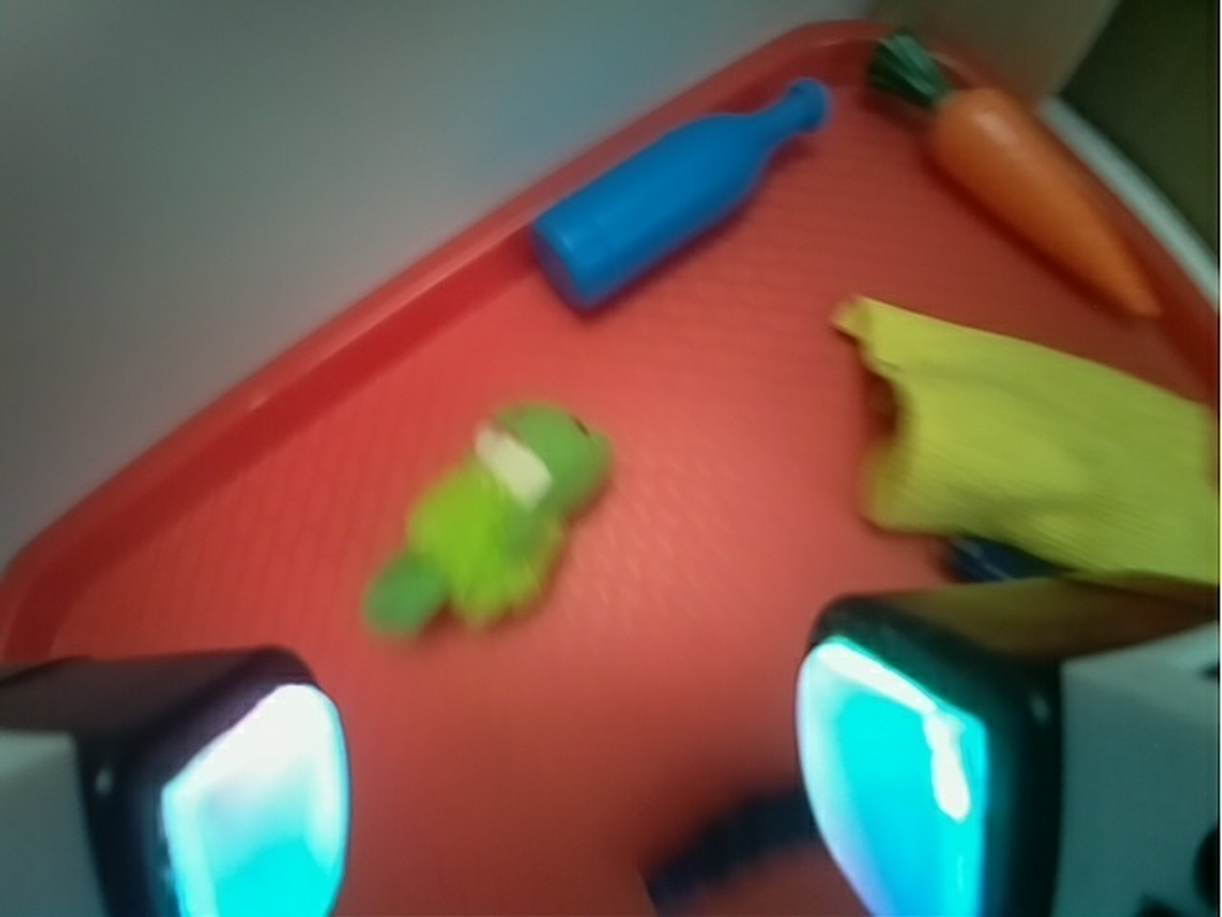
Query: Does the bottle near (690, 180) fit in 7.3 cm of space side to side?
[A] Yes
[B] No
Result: A
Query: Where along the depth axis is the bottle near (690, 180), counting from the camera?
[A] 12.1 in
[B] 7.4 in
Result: B
